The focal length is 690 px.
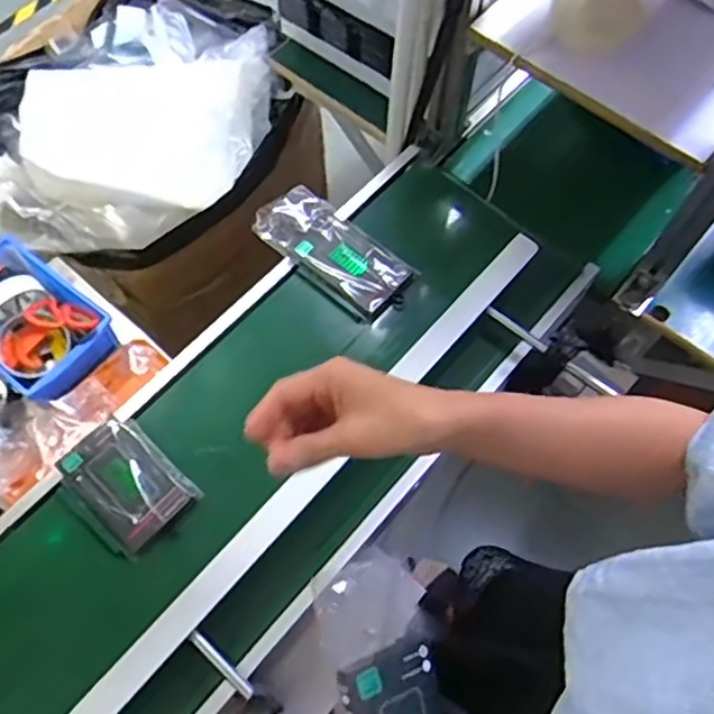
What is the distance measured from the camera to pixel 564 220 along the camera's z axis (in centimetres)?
110.1

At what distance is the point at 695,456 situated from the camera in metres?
0.471

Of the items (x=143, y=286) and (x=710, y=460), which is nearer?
(x=710, y=460)

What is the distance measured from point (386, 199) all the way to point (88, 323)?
456mm

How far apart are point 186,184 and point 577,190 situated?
2.045 ft

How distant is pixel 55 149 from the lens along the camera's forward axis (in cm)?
106.3

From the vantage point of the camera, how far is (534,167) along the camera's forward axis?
1.031 metres

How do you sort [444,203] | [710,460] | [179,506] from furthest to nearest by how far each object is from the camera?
[444,203] > [179,506] > [710,460]

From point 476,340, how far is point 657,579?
45.0 cm

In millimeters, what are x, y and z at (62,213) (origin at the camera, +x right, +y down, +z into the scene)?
(-452, -220, 1059)

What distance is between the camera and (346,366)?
458mm

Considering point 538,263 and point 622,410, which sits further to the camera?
point 538,263

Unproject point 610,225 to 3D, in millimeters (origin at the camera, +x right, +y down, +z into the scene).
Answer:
(390, -203, 1067)

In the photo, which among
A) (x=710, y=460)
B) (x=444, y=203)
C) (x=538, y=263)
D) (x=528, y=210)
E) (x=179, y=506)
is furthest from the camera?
(x=528, y=210)

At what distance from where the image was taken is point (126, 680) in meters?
0.625

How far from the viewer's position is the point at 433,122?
96.2cm

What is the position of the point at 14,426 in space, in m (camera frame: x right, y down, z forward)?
(-0.405, 0.081, 0.820)

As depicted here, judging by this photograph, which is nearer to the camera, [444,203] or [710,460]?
[710,460]

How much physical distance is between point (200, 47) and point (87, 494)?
3.188ft

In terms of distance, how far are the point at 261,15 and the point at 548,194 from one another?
64.4cm

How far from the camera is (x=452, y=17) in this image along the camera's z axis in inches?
31.17

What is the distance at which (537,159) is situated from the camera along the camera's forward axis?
101.5 cm

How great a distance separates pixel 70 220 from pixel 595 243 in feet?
2.719
